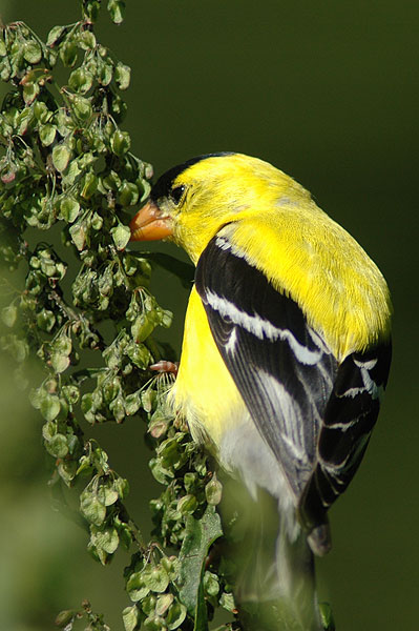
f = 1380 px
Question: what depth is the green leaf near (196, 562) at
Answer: Around 12.0 inches.

